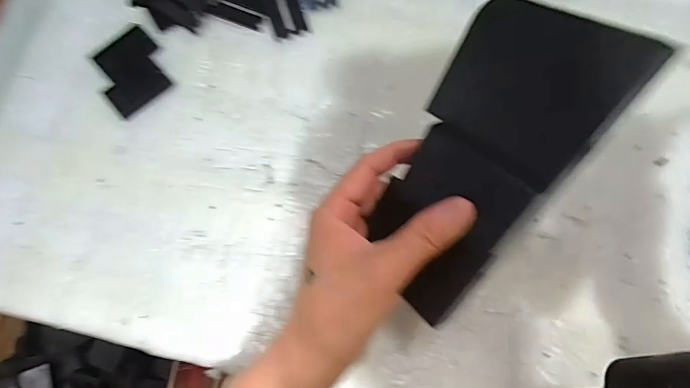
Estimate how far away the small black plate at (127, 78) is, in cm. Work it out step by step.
Edges: (110, 42), (153, 100)
Physical size ≈ 6.5 cm
Apparent size = √((153 - 110)² + (100 - 42)²) = 72 px
Focal length ≈ 410 px
Distance from the camera = focal length · physical size / apparent size = 410 · 6.5 / 72 = 37.0 cm
